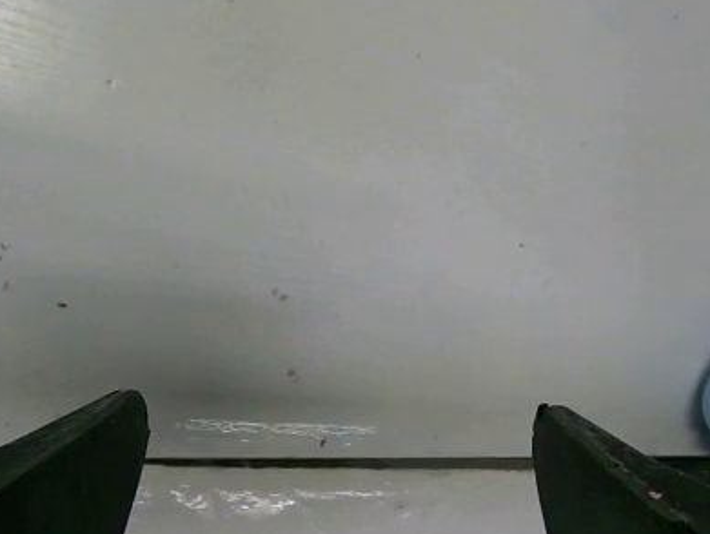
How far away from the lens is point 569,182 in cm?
40.0

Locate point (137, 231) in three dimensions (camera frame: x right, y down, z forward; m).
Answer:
(-0.090, -0.014, 0.299)

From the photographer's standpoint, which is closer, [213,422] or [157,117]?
[157,117]

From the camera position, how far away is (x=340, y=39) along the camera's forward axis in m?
0.322

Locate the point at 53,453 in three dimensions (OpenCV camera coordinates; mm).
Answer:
(-46, 28, 106)

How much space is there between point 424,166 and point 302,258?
7.7 centimetres

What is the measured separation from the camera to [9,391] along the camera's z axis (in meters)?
0.287

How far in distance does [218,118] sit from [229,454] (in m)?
0.156

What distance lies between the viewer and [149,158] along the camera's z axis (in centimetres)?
29.5

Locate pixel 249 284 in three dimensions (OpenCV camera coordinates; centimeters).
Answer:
(-4.8, 0.8, 32.6)

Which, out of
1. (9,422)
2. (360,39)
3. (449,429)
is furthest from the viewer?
(449,429)

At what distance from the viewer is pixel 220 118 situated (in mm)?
305

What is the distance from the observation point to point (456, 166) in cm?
36.4

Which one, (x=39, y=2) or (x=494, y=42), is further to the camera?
(x=494, y=42)

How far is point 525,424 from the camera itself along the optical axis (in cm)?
42.6

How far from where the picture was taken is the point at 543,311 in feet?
1.355

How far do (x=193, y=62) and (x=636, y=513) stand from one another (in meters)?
0.255

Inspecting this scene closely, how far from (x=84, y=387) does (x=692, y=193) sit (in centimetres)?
37.3

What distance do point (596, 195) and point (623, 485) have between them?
1.115 ft

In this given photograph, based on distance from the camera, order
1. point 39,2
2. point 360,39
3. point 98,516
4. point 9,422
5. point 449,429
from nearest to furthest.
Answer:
point 98,516 < point 39,2 < point 9,422 < point 360,39 < point 449,429

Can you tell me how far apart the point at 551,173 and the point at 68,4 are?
0.249 meters

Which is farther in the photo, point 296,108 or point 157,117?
point 296,108

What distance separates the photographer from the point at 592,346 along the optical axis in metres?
0.438
